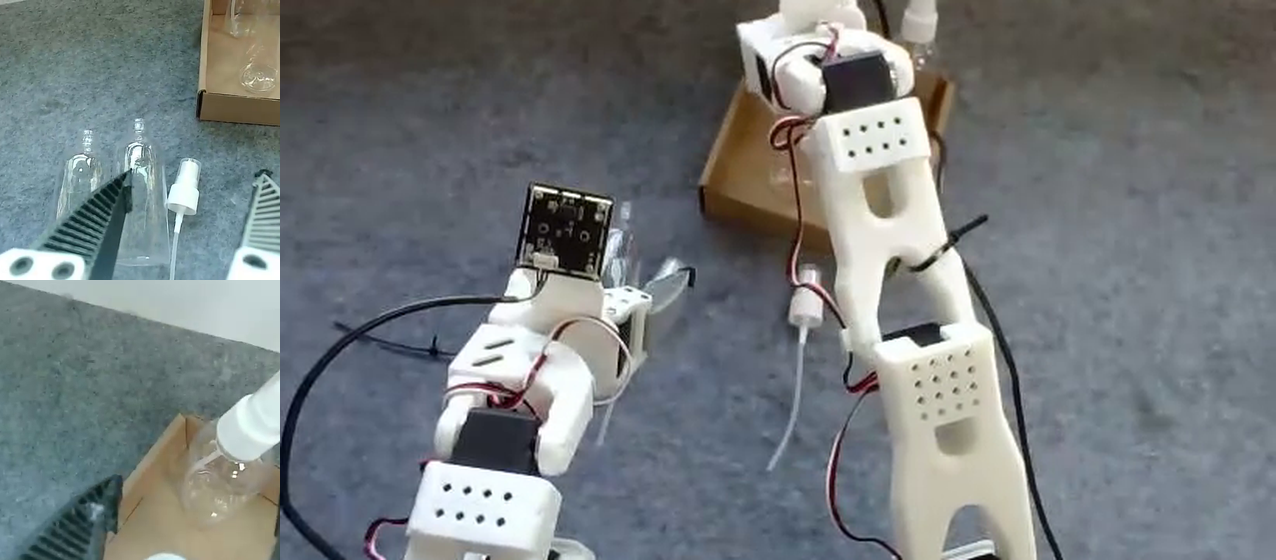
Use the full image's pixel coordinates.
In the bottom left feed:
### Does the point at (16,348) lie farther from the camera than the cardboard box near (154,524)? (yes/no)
Yes.

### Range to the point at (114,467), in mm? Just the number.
255

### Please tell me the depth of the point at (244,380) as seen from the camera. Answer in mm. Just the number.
281

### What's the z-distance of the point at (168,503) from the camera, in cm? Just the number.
23.9

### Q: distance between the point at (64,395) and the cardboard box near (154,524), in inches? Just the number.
4.9

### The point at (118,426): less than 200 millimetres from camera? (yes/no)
No.

